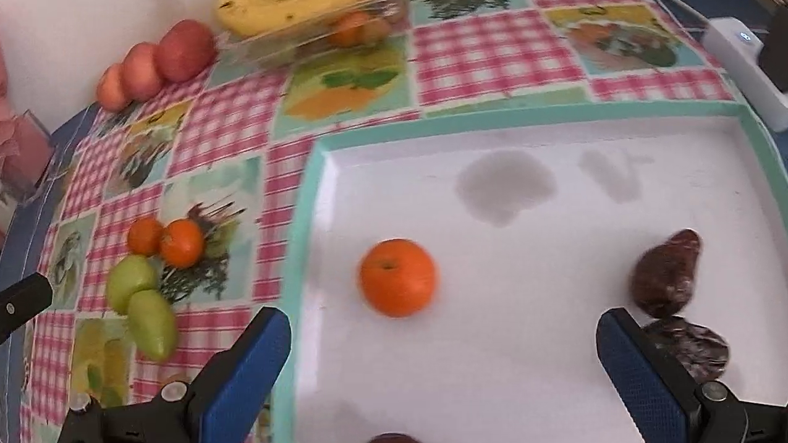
As the crow flies, the tray seen at column 310, row 275 to the orange seen at column 397, row 276 is 0.063 meters.
When the tray seen at column 310, row 275 and the orange seen at column 397, row 276 are compared by distance to the camera, the closer is the orange.
The physical width of the orange seen at column 397, row 276 comes out to 0.039 meters.
